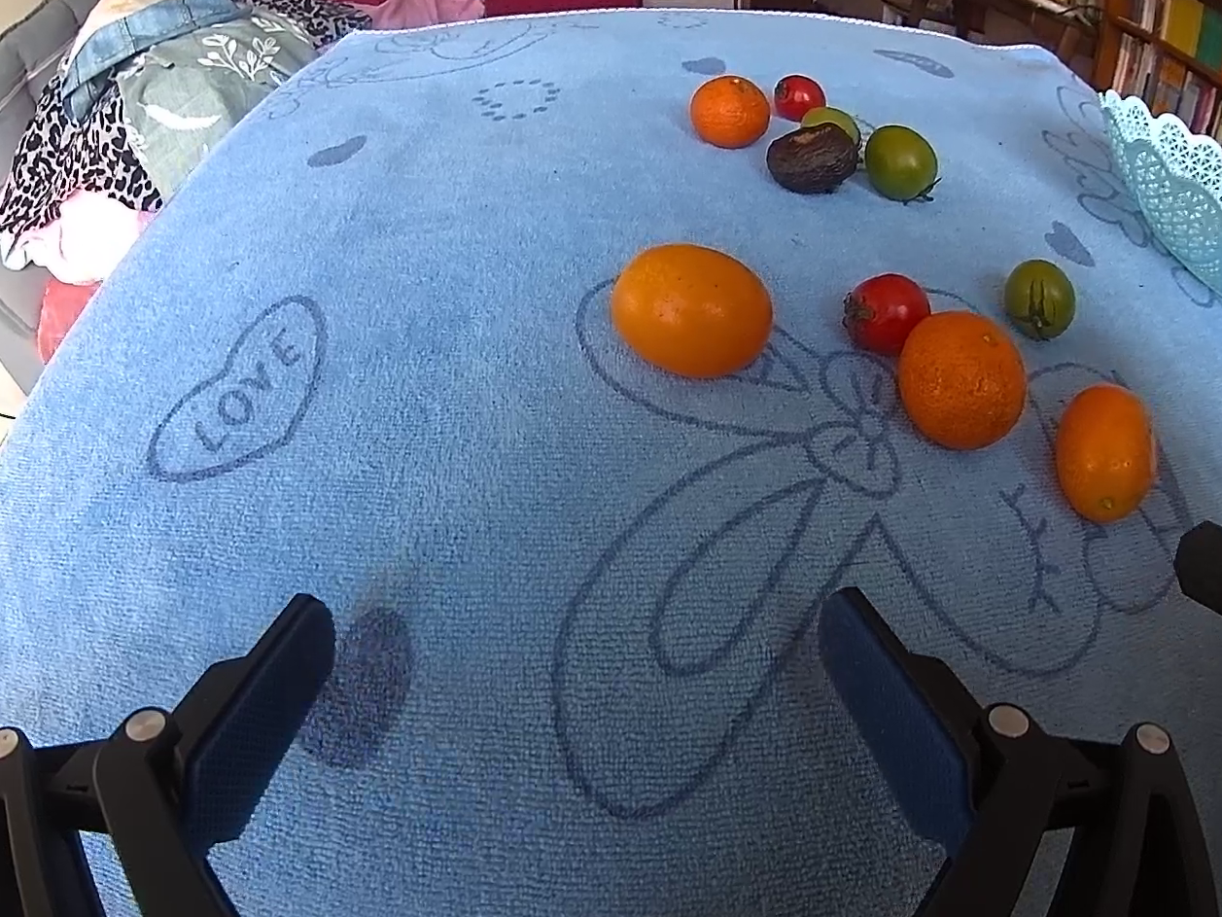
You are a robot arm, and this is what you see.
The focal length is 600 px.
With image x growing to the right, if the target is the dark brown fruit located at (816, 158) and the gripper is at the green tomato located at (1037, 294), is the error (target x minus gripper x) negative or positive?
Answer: Negative
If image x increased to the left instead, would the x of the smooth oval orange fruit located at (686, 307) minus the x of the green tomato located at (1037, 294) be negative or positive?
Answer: Positive
